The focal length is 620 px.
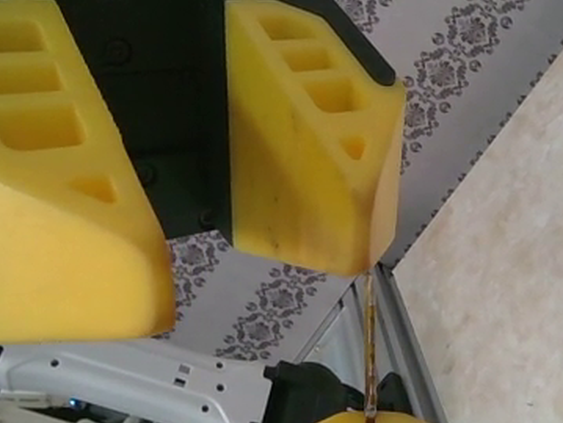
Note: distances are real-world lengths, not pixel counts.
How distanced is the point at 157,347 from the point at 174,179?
0.342 metres

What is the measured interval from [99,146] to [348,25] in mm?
65

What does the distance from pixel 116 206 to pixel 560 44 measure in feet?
2.413

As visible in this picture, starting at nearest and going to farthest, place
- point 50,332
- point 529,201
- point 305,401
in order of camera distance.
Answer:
point 50,332 < point 305,401 < point 529,201

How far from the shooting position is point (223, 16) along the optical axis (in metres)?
0.132

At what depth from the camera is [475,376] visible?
1.645 ft

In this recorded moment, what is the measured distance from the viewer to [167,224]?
16.6 centimetres

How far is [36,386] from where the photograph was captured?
451 millimetres

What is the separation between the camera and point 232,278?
0.811 m

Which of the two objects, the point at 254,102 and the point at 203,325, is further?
the point at 203,325

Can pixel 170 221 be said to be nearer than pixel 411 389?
Yes

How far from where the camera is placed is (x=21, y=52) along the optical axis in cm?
10.4

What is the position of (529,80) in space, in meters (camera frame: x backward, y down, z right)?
(-0.715, -0.159, 0.299)

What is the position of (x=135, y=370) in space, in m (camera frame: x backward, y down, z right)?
(-0.461, 0.115, -0.104)

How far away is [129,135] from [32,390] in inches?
14.11

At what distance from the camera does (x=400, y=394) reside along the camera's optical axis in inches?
22.75

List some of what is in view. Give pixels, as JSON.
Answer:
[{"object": "thin key", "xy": [372, 356]}]

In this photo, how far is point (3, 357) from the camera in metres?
0.439
